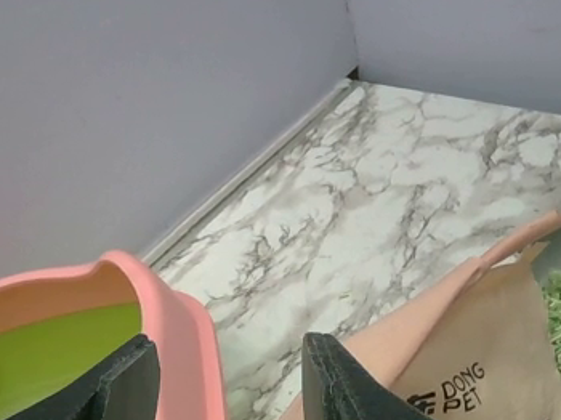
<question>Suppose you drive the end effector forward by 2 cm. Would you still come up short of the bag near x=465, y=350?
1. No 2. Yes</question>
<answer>2</answer>
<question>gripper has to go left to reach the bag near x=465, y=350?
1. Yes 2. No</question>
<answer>2</answer>
